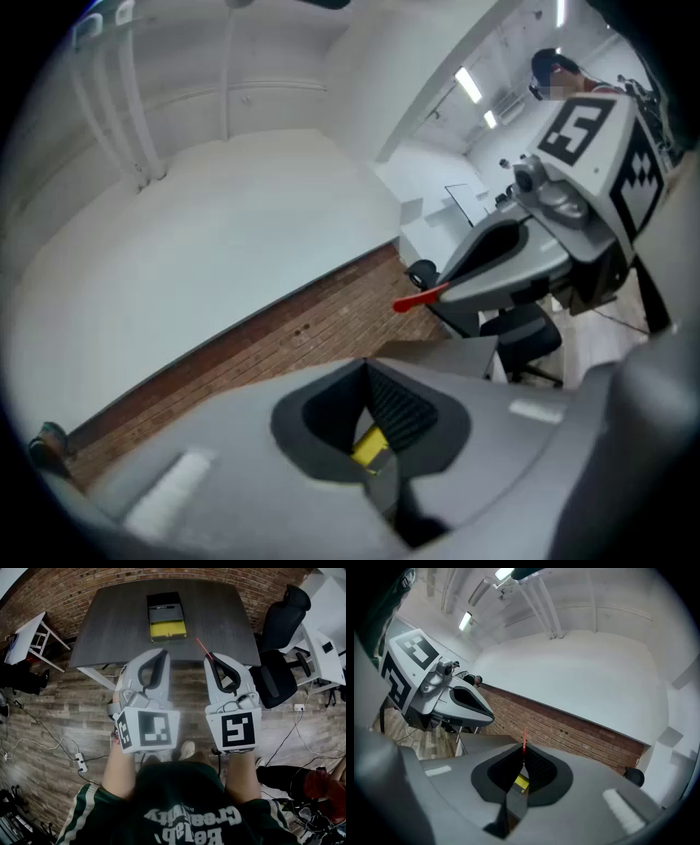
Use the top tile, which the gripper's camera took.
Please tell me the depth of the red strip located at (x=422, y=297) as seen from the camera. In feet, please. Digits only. 0.5
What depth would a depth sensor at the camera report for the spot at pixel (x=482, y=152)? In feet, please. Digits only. 11.1
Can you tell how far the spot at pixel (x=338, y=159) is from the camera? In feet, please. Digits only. 4.6
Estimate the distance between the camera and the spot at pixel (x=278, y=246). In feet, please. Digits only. 3.0
